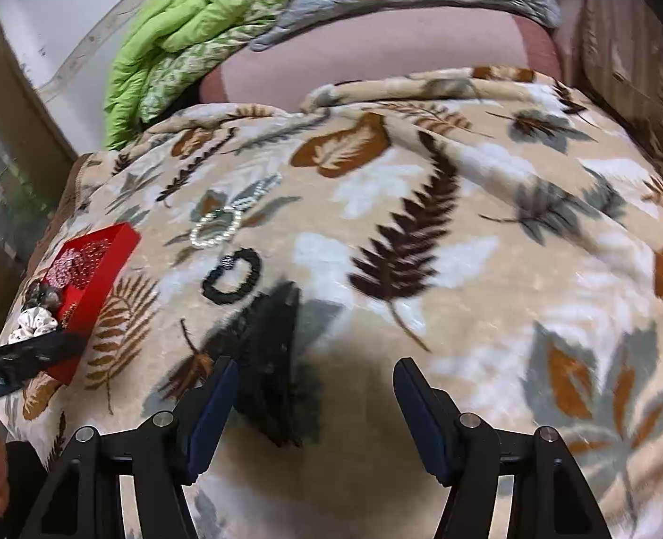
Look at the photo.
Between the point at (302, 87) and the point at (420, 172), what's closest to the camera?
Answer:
point at (420, 172)
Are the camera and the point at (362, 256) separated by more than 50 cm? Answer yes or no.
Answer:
no
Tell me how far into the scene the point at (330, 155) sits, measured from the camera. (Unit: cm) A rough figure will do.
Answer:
34
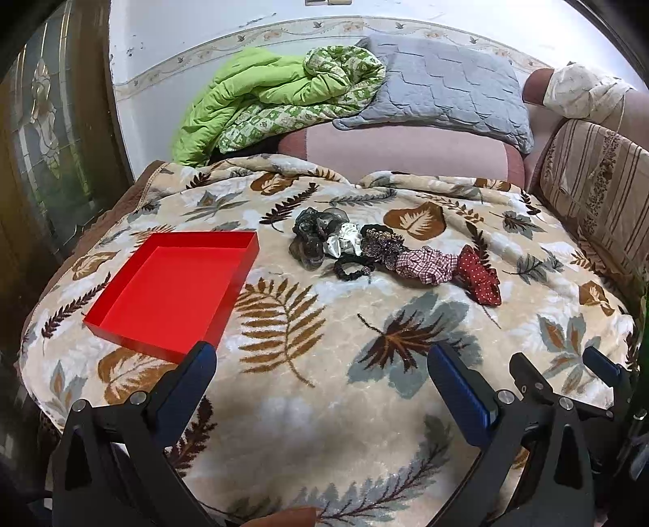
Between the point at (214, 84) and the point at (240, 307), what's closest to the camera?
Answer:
point at (240, 307)
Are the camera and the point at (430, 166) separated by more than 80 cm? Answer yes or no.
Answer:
no
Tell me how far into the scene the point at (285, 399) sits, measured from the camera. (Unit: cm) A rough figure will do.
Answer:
22
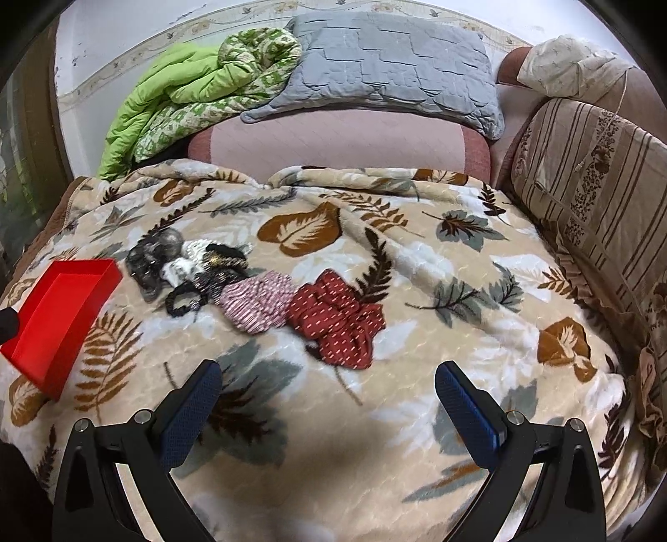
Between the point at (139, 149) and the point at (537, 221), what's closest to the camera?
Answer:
point at (537, 221)
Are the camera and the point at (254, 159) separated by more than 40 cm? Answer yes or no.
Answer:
yes
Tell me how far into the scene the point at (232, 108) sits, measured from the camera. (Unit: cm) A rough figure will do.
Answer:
48
